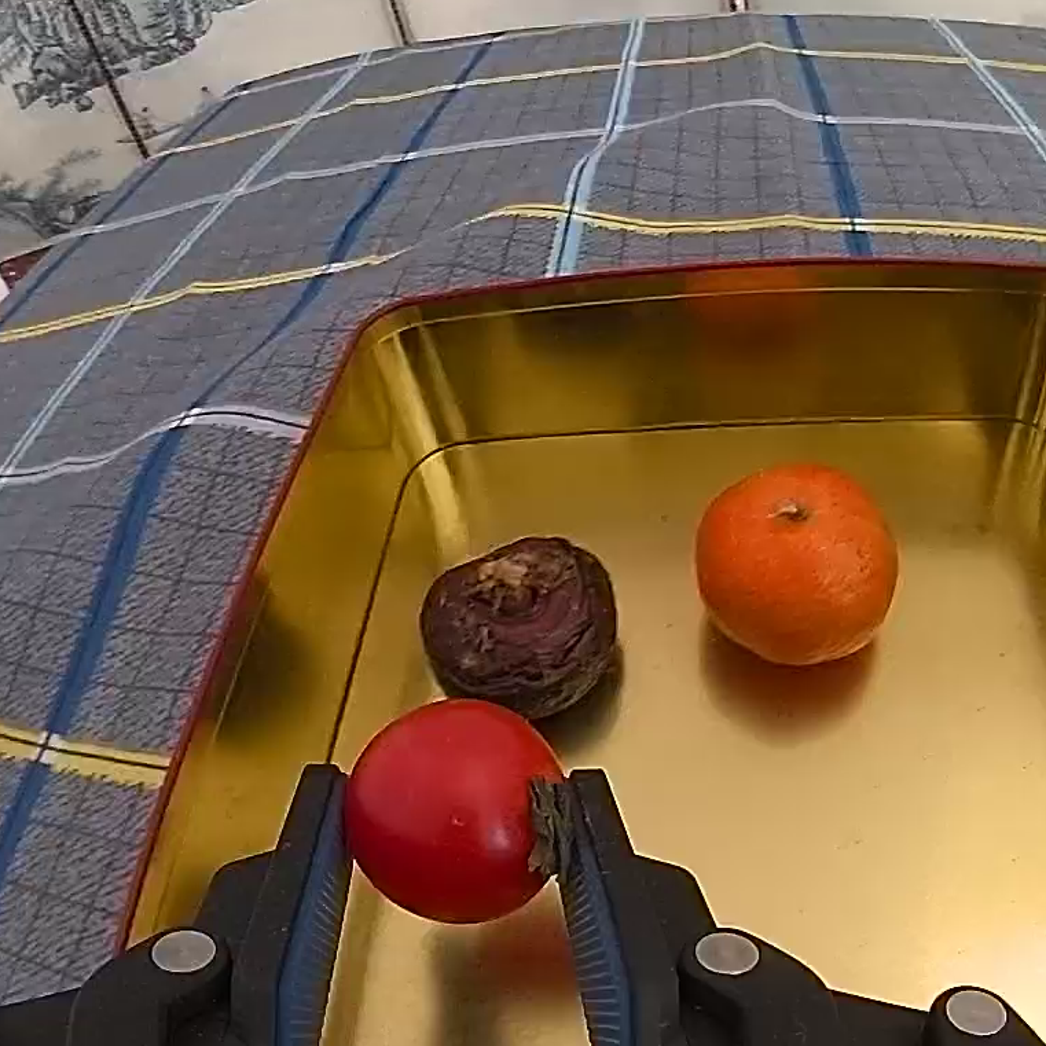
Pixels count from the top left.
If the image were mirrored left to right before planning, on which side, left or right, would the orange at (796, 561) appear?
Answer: left
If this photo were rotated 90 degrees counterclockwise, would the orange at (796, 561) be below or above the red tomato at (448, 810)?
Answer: above
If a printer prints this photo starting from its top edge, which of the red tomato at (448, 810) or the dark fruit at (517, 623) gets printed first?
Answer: the dark fruit
